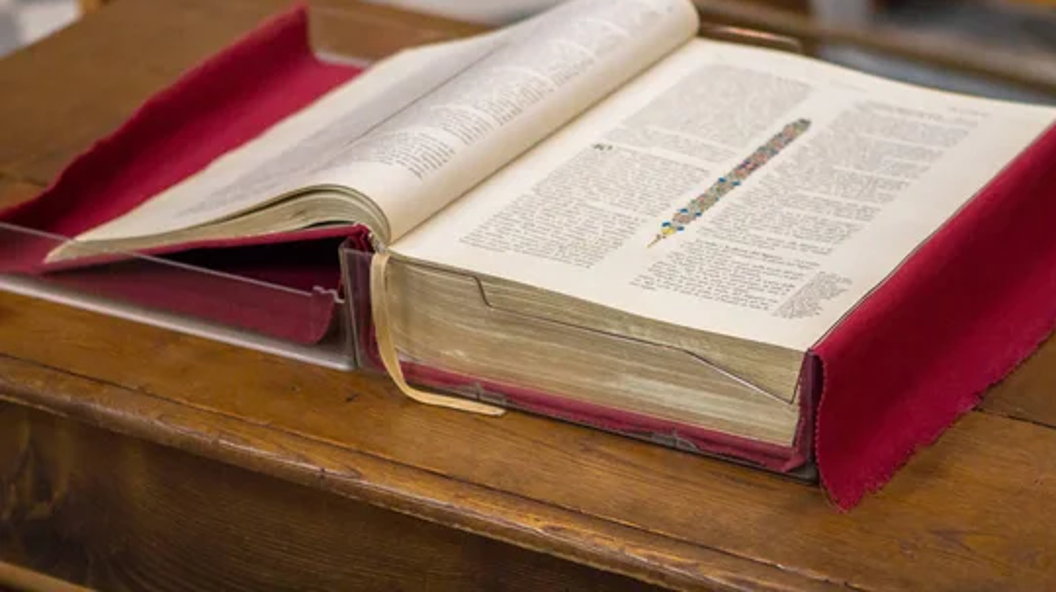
Find the depth of the book page at pixel (736, 192). Report lengths in m. Return JSON.
Answer: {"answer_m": 1.21}
Find the depth of the open book at pixel (613, 202). Report lengths in m. Return JSON.
Answer: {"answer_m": 1.19}
Find the depth of pixel (491, 290). Report lengths in m. Return JSON.
Answer: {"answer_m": 1.12}
Find the depth of pixel (266, 430). Report lengths in m. Return JSON.
Answer: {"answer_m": 1.14}
Find the depth of pixel (94, 40). Report lengths in m. Return JSON.
Answer: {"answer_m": 1.53}
Find the depth of pixel (143, 241). Report lengths in m. Return JSON.
Answer: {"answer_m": 1.21}
